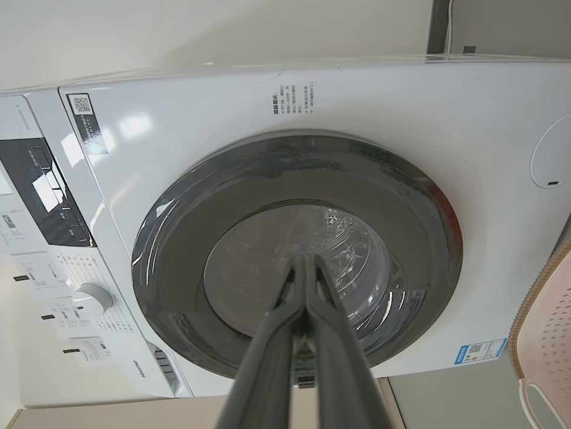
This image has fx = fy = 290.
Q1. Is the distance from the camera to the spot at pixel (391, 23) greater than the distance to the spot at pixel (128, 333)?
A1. yes

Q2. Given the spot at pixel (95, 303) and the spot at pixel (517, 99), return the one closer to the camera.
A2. the spot at pixel (517, 99)

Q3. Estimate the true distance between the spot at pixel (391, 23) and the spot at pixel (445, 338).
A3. 86.6 cm

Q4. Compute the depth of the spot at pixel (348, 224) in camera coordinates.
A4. 46.7 cm

